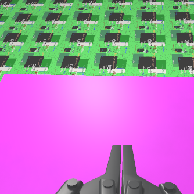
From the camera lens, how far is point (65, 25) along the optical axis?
7.180ft

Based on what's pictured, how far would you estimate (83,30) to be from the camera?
2.110 meters

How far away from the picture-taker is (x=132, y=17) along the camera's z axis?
2.135 metres

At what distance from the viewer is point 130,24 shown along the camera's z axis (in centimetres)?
206.8

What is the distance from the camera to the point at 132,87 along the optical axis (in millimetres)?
462

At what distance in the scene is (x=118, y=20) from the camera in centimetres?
212.9

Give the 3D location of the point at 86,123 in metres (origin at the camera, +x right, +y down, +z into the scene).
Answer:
(-0.018, 0.048, 0.427)

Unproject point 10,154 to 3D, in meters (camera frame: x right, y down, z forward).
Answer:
(-0.145, 0.098, 0.413)

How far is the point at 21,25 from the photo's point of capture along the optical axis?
2.290m

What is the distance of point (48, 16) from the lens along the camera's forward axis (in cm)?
232.9

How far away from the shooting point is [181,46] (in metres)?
1.801
